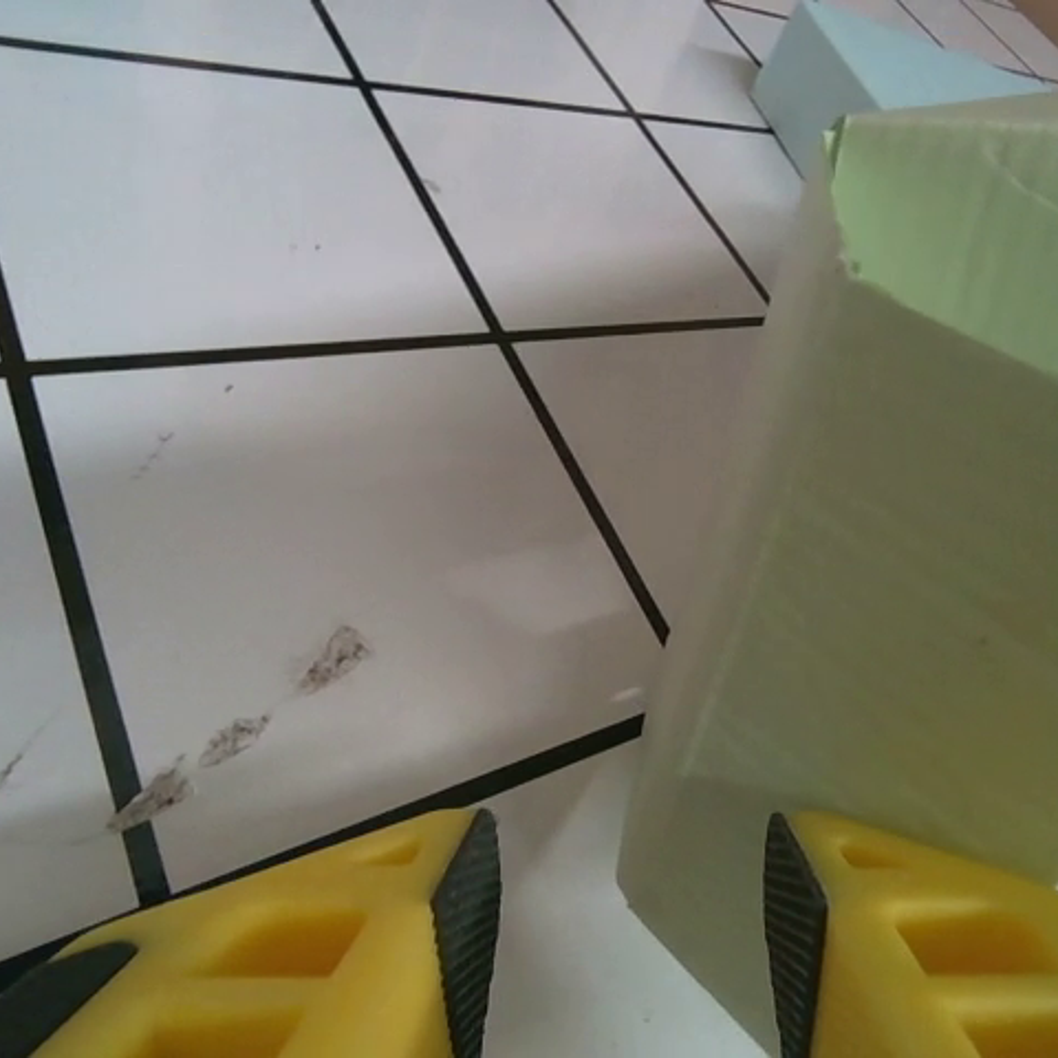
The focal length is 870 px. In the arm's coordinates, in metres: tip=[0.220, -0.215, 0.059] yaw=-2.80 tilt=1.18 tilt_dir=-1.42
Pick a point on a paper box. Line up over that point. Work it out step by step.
Paper box: pixel (988, 616)
Spot straight below the gripper: (483, 960)
Gap right in the picture ≈ 0.011 m
Gap up in the picture ≈ 0.006 m
Picture right, in the arm's axes = (cos(yaw), sin(yaw)) = (cos(-2.80), sin(-2.80)) = (-0.942, -0.335)
Picture up, in the arm's axes = (-sin(yaw), cos(yaw)) = (0.335, -0.942)
Move = gap right × picture right + gap up × picture up = 0.011 × (-0.942, -0.335) + 0.006 × (0.335, -0.942) = (-0.008, -0.009) m
Target = tip + move = (0.220, -0.215) + (-0.008, -0.009) = (0.212, -0.224) m
Length of the move = √((-0.008)² + (-0.009)²) = 0.012 m
Lined up already (within 0.02 m)? 0.012 < 0.02, so yes
